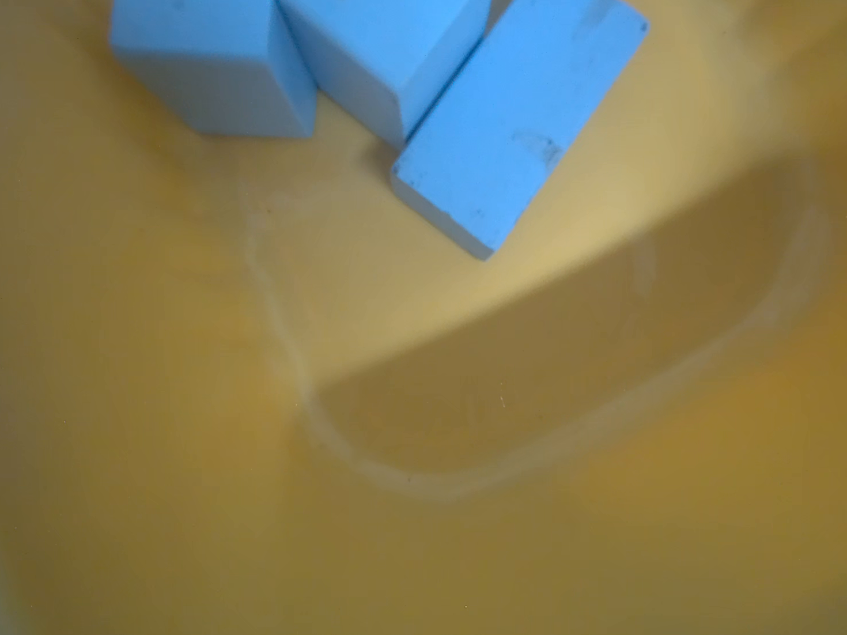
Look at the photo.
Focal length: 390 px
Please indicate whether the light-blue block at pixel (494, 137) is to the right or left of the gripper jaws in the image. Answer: Right
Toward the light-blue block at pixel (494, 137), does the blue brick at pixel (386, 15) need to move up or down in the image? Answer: Down
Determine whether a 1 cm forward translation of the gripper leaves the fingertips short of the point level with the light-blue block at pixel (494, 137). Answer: Yes
